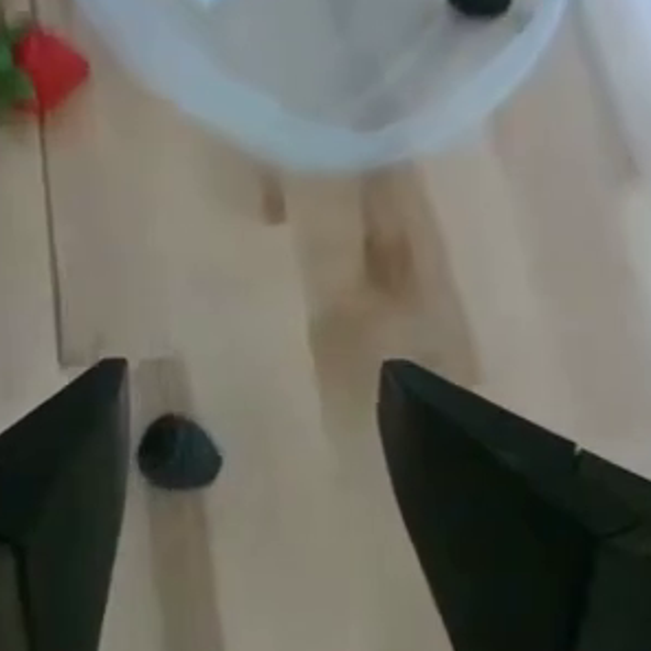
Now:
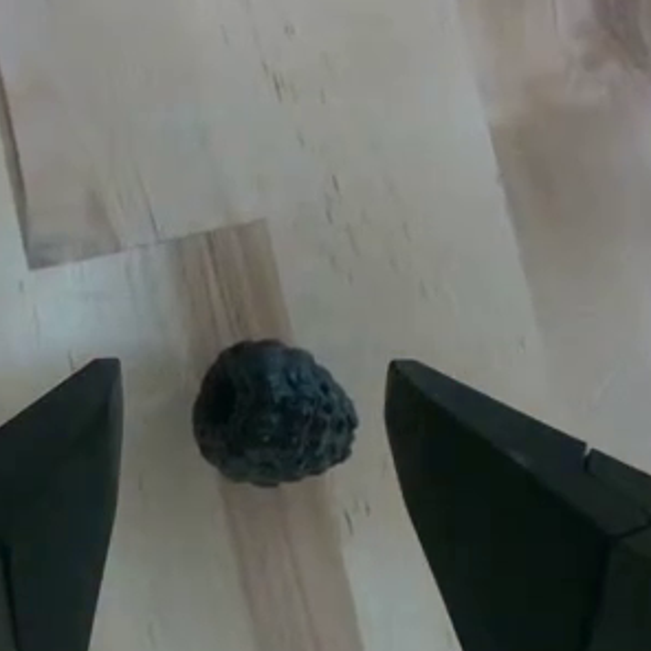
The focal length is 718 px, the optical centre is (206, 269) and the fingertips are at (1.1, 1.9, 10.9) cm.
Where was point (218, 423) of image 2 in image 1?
[150, 450]
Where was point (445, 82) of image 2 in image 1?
[286, 293]
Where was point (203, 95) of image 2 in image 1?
[161, 288]
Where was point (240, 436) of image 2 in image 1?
[160, 457]
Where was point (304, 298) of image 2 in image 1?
[203, 396]
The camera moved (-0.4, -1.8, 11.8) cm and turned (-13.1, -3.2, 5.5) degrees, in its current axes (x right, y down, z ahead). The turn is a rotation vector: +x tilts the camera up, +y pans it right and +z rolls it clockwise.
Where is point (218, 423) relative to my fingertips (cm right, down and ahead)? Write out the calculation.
Match in image 1: (150, 450)
Lens distortion: small
With the camera's turn undone = (150, 450) rotated by (13.1, 3.2, -5.5) degrees = (201, 285)
Shift in y = 285 - 423 = -138 px
Pixels from centre = 285 - 269 = 16 px
Depth = (focal length · move down - pixels from centre · move ahead) / shift = (718 · (-1.8) - 16 · 11.8) / (-138) = (-1292.4 - 188.8) / (-138) = -1481.2 / (-138) = 10.7 cm
Right of the camera = (x - centre x) · depth / focal length = (218 - 206) · 10.7 / 718 = 0.2 cm
Down from the camera = (y - centre y) · depth / focal length = (423 - 269) · 10.7 / 718 = 2.3 cm
From the fingertips = (right, down, depth) - fingertips = (0.2, 2.3, 10.7) - (1.1, 1.9, 10.9) = (-0.9, 0.4, -0.2) cm
Would the fingertips close on that exact spot? yes
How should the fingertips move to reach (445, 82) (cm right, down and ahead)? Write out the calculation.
Match in image 1: (286, 293)
Lens distortion: small
With the camera's turn undone = (286, 293) rotated by (13.1, 3.2, -5.5) degrees = (323, 117)
Shift in x = 323 - 445 = -122 px
Pixels from centre = 323 - 206 = 117 px
Depth = (focal length · move right - pixels from centre · move ahead) / shift = (718 · (-0.4) - 117 · 11.8) / (-122) = (-287.2 - 1380.6) / (-122) = -1667.8 / (-122) = 13.7 cm
Right of the camera = (x - centre x) · depth / focal length = (445 - 206) · 13.7 / 718 = 4.6 cm
Down from the camera = (y - centre y) · depth / focal length = (82 - 269) · 13.7 / 718 = -3.6 cm
From the fingertips = (right, down, depth) - fingertips = (4.6, -3.6, 13.7) - (1.1, 1.9, 10.9) = (3.5, -5.5, 2.8) cm
Would the fingertips close on that exact spot? no
